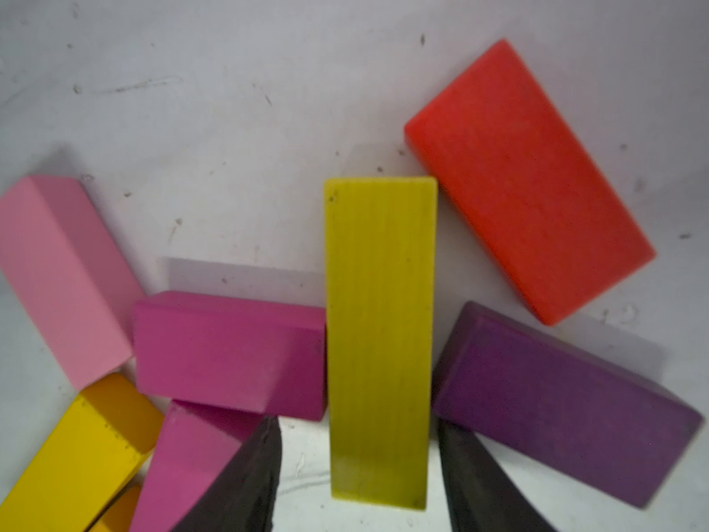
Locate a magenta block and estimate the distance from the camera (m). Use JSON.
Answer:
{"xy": [223, 350], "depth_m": 0.090}

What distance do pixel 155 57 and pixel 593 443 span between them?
16.2 cm

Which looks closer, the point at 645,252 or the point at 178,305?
the point at 645,252

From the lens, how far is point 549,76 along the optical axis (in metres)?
0.077

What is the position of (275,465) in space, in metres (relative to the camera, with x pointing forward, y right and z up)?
(0.092, -0.024, -0.057)

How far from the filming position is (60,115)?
10.0 centimetres

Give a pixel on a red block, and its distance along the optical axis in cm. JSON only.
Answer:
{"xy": [527, 184], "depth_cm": 7.1}

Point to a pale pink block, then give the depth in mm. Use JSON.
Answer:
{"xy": [57, 277], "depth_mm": 95}

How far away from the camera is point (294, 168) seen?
0.091 meters

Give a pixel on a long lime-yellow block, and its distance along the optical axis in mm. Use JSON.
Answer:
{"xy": [382, 340], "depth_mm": 79}

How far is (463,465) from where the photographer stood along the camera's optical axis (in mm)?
75

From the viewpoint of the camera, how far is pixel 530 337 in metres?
0.078

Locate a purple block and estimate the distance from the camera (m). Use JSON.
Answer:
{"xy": [559, 405], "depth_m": 0.078}

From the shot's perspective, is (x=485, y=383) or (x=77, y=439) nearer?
(x=485, y=383)

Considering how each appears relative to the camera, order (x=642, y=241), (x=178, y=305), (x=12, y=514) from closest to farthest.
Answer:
1. (x=642, y=241)
2. (x=178, y=305)
3. (x=12, y=514)

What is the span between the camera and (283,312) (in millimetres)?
91

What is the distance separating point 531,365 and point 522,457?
39mm

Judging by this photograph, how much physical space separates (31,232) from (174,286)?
0.042 meters

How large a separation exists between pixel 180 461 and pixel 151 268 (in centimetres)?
6.1

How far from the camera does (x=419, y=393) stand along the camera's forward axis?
0.263 ft

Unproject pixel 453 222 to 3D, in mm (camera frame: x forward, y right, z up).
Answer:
(87, 29, 12)

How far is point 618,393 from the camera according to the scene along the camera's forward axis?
75mm
